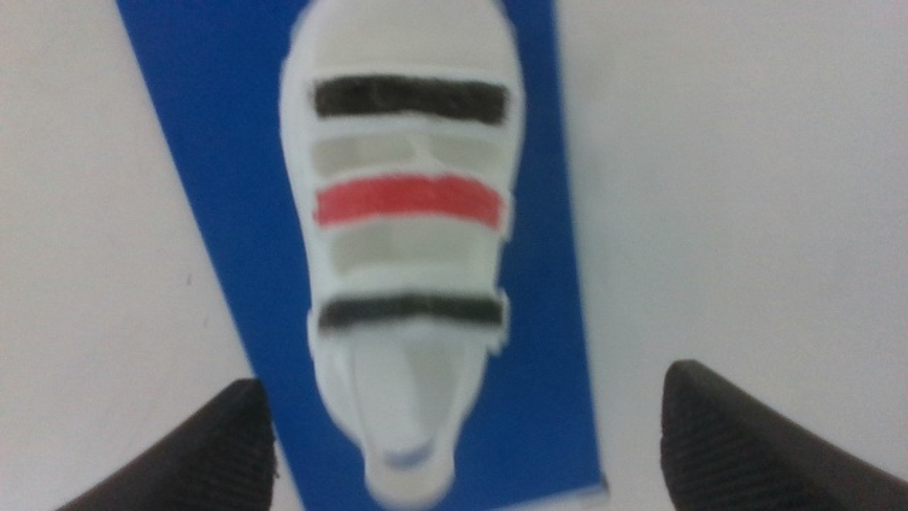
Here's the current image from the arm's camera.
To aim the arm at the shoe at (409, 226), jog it 0.01 meters left and 0.03 meters up.
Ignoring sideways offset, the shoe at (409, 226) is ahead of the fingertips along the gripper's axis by 0.01 meters.
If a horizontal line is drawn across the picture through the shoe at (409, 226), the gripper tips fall below it.
